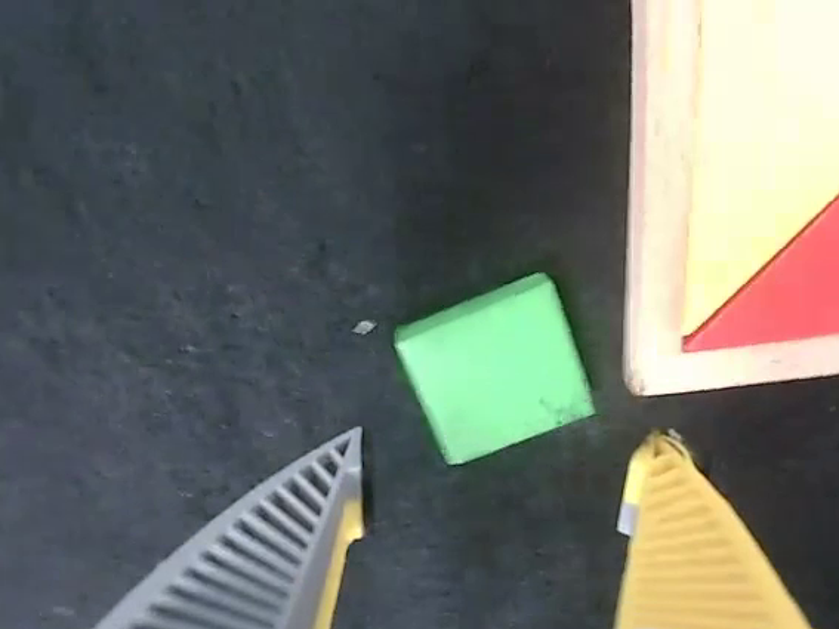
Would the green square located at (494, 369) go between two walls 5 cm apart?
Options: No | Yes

Yes

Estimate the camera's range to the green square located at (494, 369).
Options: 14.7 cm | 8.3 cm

14.7 cm

